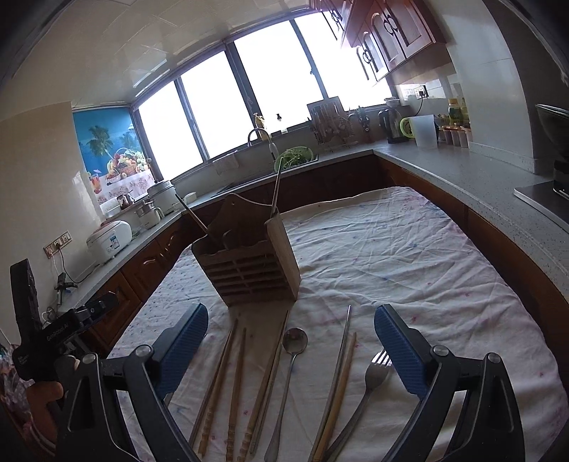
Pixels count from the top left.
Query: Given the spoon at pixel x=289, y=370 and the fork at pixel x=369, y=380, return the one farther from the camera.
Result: the spoon
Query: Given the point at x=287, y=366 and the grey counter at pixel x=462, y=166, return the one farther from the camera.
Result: the grey counter at pixel x=462, y=166
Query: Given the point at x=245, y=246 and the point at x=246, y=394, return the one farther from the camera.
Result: the point at x=245, y=246
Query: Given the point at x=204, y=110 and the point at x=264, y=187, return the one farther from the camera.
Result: the point at x=204, y=110
